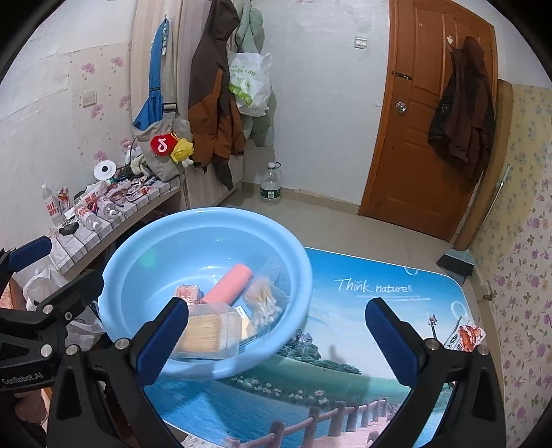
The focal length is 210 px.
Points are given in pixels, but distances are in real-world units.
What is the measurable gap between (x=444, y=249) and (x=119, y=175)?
7.518ft

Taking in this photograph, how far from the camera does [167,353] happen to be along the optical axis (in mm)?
76

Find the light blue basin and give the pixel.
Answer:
[206, 293]

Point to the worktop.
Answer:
(362, 327)

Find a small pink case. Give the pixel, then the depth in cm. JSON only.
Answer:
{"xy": [188, 293], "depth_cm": 27.5}

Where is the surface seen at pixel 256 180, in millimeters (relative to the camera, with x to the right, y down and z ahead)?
(-170, -482, 1763)

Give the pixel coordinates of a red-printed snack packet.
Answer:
(467, 338)

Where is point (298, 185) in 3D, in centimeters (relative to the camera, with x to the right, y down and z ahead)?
(17.7, -41.3, 167.1)

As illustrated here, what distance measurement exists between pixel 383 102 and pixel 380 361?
1470mm

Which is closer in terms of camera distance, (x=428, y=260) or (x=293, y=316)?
(x=293, y=316)

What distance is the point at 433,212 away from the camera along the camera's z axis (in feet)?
4.409

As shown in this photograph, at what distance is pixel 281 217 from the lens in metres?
1.520

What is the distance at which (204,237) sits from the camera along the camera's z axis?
0.329 metres

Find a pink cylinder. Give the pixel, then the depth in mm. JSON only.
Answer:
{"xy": [229, 284], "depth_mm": 290}

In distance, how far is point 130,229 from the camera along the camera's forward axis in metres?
0.928

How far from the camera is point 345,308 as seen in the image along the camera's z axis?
0.986 ft

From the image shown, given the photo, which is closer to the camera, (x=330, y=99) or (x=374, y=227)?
(x=330, y=99)

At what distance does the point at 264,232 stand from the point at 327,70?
1.392m

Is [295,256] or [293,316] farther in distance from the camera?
[295,256]

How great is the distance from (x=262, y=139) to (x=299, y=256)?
124.5 centimetres

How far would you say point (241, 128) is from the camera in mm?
1030

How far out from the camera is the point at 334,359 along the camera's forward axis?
0.232 meters
